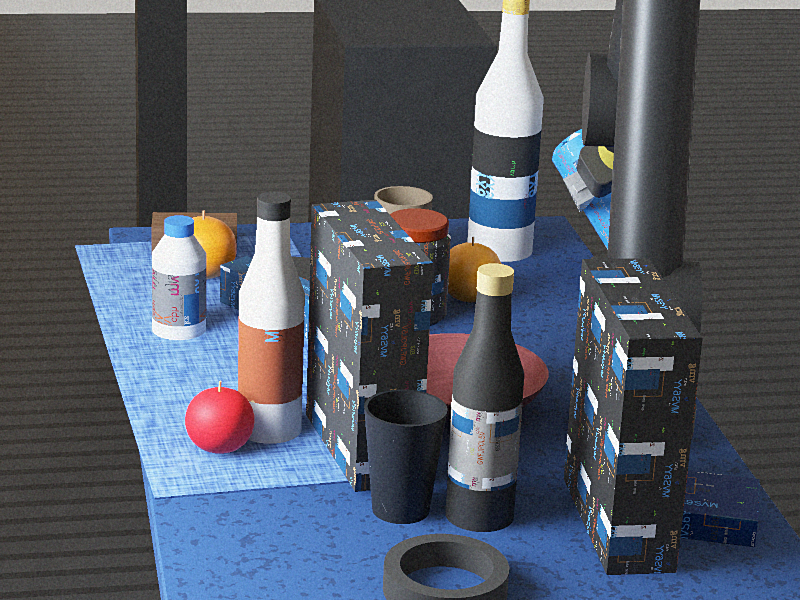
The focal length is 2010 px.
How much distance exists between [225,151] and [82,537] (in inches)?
79.47

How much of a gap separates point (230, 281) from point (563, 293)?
0.373 meters

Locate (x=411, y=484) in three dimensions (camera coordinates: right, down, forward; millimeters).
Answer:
(10, 157, 1717)

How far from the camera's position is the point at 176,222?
203.8 cm

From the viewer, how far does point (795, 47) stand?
6407 millimetres

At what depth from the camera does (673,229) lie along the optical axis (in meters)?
1.839

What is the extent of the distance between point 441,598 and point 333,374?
0.300 metres

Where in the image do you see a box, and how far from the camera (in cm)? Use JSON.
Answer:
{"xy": [362, 323], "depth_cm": 171.7}

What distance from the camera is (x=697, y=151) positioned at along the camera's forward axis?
212.60 inches

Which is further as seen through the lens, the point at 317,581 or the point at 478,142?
the point at 478,142

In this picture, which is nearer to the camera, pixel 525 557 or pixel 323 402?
pixel 525 557

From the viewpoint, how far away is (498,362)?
1675mm

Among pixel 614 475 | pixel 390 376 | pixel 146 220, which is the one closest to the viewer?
pixel 614 475

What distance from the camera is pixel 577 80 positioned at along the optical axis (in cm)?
596.4

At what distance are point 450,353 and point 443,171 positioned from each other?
5.184 feet

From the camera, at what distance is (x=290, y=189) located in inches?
196.37

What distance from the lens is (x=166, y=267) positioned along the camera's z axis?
80.13 inches

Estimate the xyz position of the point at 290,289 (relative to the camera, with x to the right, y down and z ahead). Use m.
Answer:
(-0.099, -0.009, 1.812)
